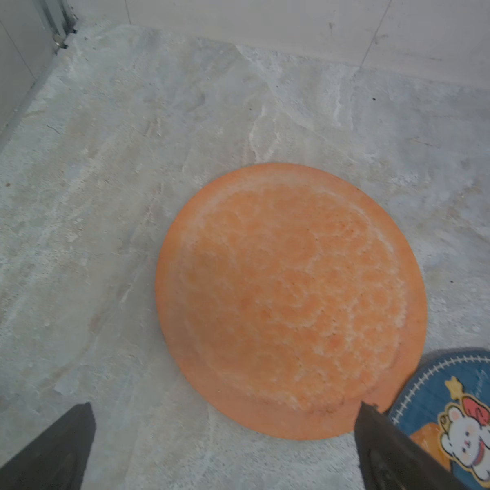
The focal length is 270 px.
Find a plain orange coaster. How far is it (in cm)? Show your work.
Pixel: (288, 297)
Opposite edges: (173, 221), (407, 381)
Apparent span = √((407 - 173)² + (381 - 221)²) = 283 px
True span ≈ 20.4 cm
Depth = focal length × true span / apparent span = 270 × 20.4 / 283 = 19.5 cm
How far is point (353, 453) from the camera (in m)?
0.178
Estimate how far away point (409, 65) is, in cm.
32.5
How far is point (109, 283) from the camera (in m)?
0.211
